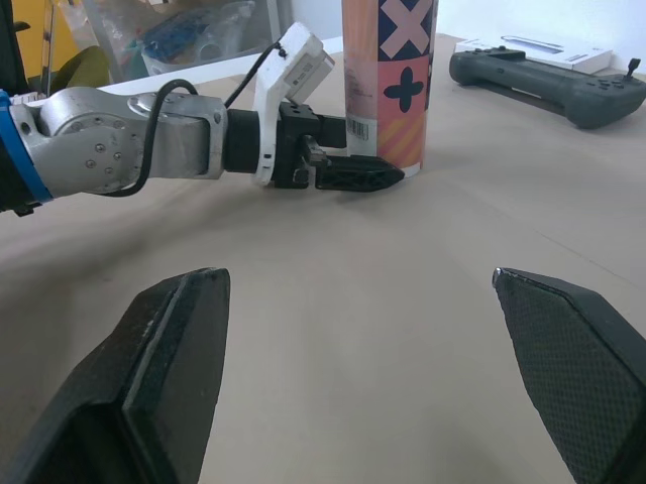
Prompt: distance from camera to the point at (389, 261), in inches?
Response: 10.3

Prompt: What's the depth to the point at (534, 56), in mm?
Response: 562

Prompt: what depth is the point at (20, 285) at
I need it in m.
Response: 0.263

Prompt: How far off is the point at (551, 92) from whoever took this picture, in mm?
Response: 428

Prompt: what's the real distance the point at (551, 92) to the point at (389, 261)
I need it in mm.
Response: 317

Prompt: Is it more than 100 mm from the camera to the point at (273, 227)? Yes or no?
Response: yes

